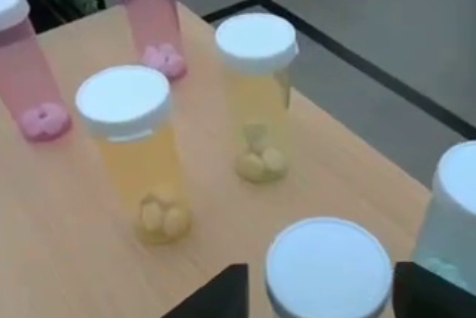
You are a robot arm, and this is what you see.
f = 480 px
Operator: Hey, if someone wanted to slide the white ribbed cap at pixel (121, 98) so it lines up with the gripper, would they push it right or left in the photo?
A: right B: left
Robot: A
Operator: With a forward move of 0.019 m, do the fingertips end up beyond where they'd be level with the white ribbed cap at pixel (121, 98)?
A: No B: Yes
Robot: A
